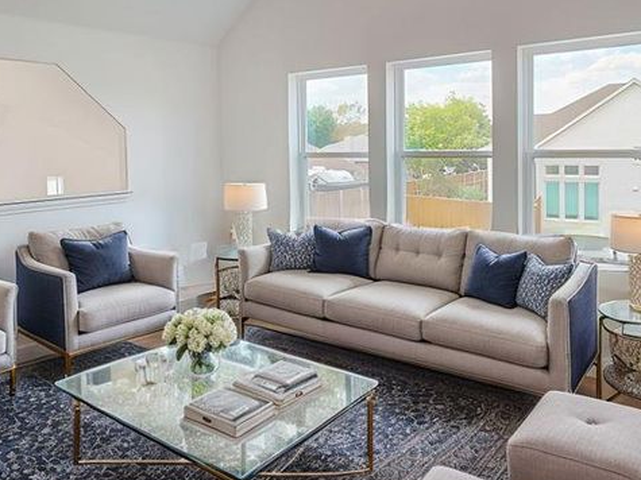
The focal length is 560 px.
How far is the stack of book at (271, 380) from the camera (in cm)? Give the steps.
Endpoints: (232, 386), (321, 381)
Physical span ≈ 39.0 cm
Span in pixels = √((321 - 232)² + (386 - 381)²) = 89 px
Depth = focal length · physical span / span in pixels = 560 · 39.0 / 89 = 245.4 cm
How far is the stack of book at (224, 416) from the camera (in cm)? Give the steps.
Endpoints: (183, 415), (276, 408)
Physical span ≈ 36.9 cm
Span in pixels = √((276 - 183)² + (415 - 408)²) = 93 px
Depth = focal length · physical span / span in pixels = 560 · 36.9 / 93 = 222.2 cm
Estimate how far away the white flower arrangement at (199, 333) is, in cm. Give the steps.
Endpoints: (161, 333), (237, 333)
Physical span ≈ 36.0 cm
Span in pixels = 237 - 161 = 76 px
Depth = focal length · physical span / span in pixels = 560 · 36.0 / 76 = 265.3 cm
